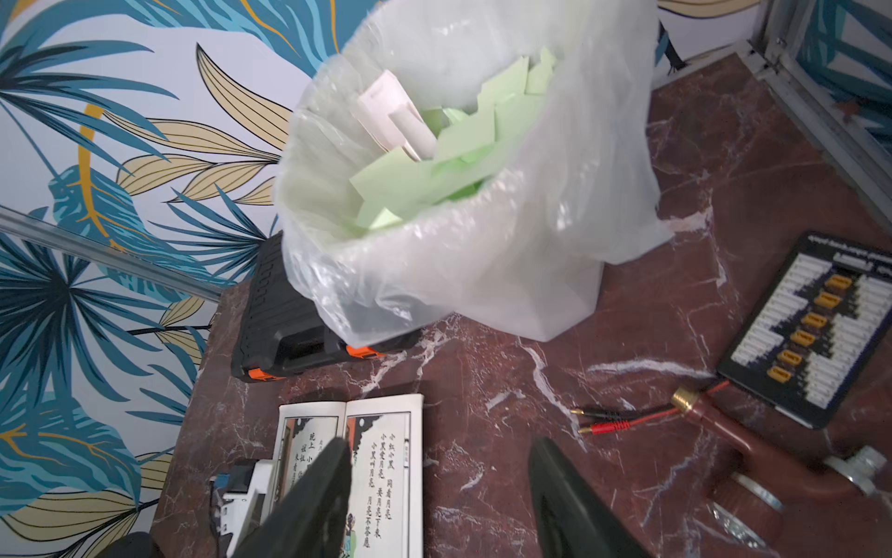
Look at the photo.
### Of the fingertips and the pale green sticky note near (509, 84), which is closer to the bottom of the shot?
the fingertips

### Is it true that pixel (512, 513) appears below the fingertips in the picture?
yes

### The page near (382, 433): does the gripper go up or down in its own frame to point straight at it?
down

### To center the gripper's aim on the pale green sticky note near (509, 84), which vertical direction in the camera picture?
up

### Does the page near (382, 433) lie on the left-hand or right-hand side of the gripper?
left

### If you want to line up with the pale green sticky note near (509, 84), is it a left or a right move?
right

